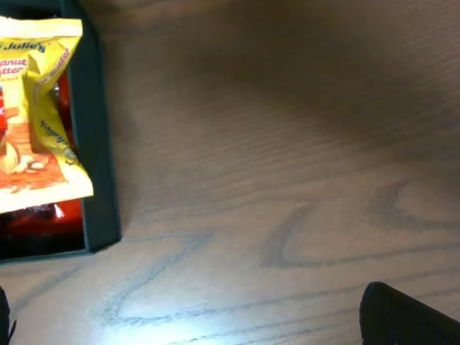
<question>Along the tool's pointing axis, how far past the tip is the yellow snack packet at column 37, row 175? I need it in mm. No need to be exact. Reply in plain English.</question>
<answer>119 mm forward.</answer>
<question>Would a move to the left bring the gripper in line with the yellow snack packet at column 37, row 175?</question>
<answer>Yes.</answer>
